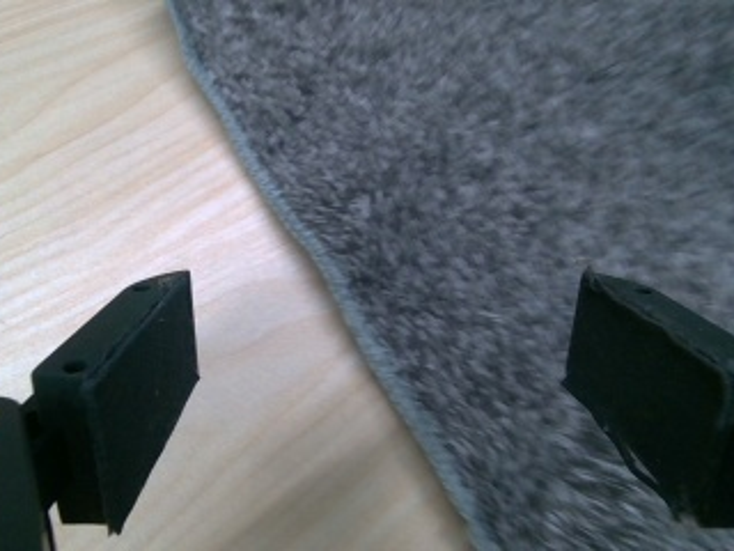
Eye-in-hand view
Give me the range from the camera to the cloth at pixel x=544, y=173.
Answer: It's roughly 18.1 cm from the lens.
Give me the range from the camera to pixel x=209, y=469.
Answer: It's roughly 12.7 cm from the lens.
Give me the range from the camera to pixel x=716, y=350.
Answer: It's roughly 7.1 cm from the lens.
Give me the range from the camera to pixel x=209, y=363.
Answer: It's roughly 13.9 cm from the lens.
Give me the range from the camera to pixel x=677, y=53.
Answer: It's roughly 21.9 cm from the lens.
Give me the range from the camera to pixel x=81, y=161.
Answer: It's roughly 16.2 cm from the lens.
